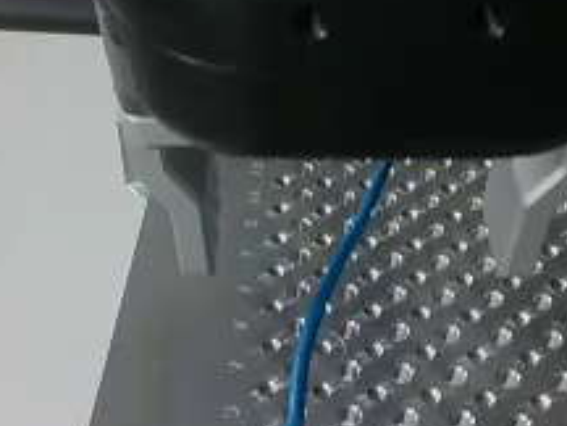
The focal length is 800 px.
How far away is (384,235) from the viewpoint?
1.167 feet

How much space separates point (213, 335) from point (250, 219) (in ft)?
0.222

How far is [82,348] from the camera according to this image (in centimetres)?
34.4

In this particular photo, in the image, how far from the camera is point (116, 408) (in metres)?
0.287

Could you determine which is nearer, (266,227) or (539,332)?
(539,332)

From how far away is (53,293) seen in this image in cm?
36.9

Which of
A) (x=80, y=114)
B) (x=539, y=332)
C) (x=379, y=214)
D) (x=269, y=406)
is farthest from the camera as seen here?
(x=80, y=114)

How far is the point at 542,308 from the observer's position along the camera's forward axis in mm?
331

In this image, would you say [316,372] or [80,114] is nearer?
[316,372]

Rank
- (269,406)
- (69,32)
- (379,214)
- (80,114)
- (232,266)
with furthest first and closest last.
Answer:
(69,32)
(80,114)
(379,214)
(232,266)
(269,406)

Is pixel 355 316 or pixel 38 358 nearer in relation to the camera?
pixel 355 316

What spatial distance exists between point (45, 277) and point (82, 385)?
2.66 inches

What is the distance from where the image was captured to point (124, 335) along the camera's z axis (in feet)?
1.025

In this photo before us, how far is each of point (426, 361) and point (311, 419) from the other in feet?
0.171

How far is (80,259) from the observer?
38.5 cm

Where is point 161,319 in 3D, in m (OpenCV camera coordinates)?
(-0.049, 0.042, 0.318)

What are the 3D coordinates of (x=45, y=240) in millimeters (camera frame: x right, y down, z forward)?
(-117, 14, 395)

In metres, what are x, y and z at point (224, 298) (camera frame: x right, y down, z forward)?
(-0.024, 0.035, 0.327)

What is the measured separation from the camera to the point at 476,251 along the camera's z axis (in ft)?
1.144

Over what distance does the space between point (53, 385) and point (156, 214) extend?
0.086m

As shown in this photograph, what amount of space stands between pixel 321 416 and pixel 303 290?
63 mm

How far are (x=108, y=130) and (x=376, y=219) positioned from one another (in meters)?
0.184

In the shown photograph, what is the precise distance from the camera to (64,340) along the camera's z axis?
348 millimetres
